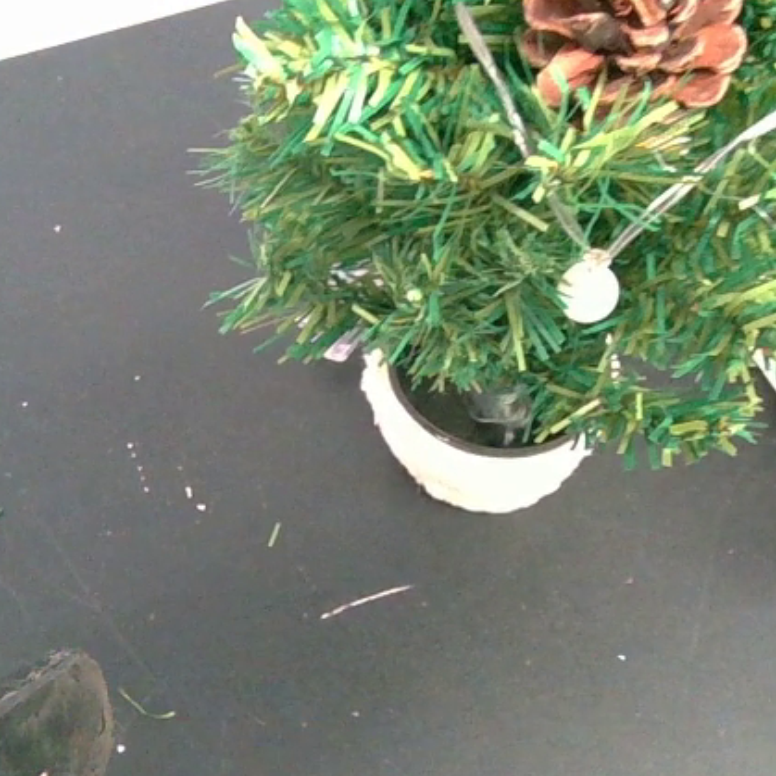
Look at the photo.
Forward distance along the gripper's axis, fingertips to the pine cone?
About 0.089 m.

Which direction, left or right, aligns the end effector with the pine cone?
Pretty sure it's right.

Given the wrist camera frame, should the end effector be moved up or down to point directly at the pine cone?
Move up in the image.

